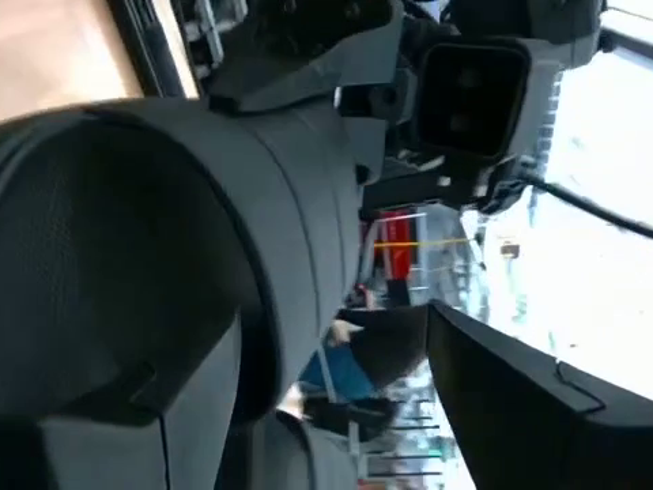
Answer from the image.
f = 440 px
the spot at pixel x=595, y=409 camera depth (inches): 2.4
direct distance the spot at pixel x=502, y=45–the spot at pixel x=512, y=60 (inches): 0.3
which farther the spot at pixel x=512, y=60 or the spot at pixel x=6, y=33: spot at pixel x=6, y=33
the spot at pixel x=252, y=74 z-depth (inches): 5.0
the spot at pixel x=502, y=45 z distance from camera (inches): 6.9
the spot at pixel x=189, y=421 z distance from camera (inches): 2.6
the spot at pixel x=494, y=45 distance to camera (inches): 7.0
